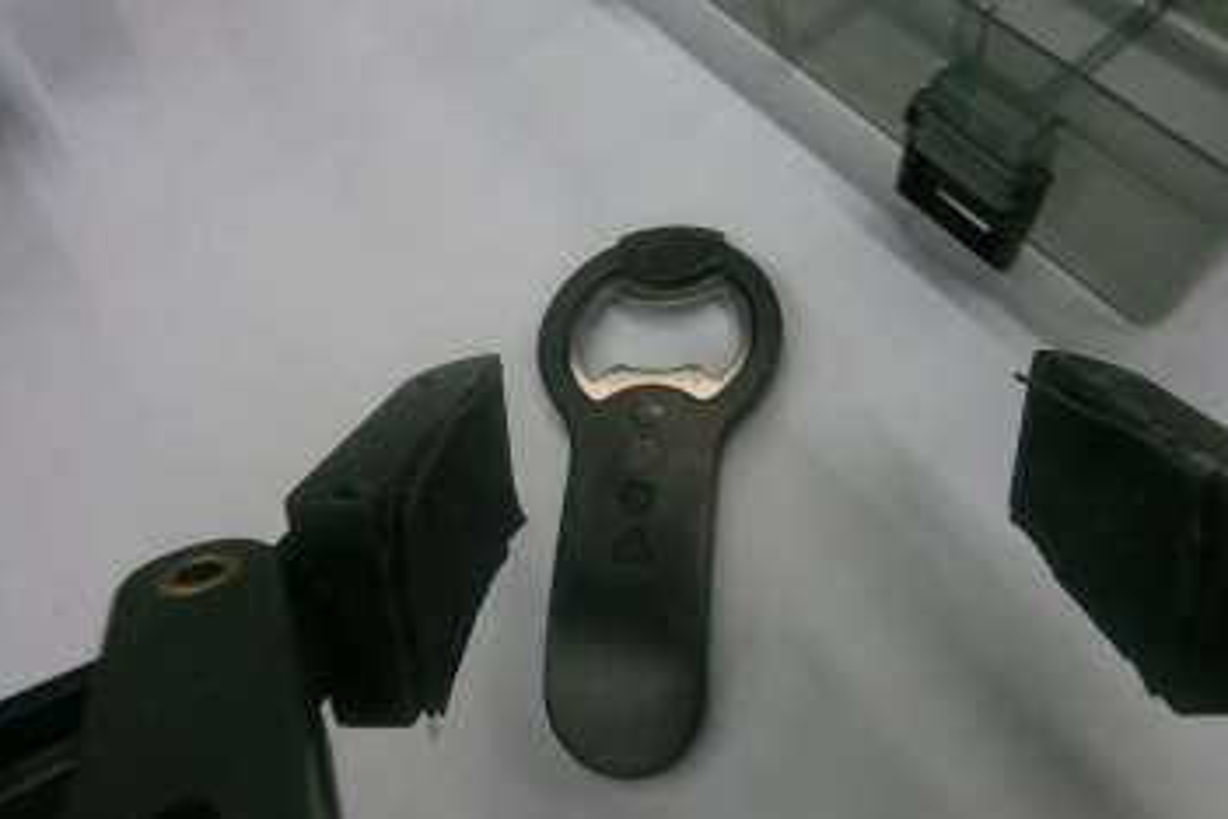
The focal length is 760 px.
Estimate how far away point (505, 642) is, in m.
0.132
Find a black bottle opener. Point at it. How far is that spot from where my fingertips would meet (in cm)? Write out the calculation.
Where the fingertips would meet: pixel (769, 463), depth ≈ 11.2 cm
Black bottle opener: pixel (652, 481), depth ≈ 13.1 cm
Forward = object depth - fingertip depth = 13.1 - 11.2 = 1.9 cm
Right of the fingertips ≈ -1.9 cm
Down from the fingertips ≈ 0.4 cm
Distance = √(forward² + right² + down²) = √(1.9² + (-1.9)² + 0.4²) = 2.7 cm
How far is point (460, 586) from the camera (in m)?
0.083
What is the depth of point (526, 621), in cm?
13.3
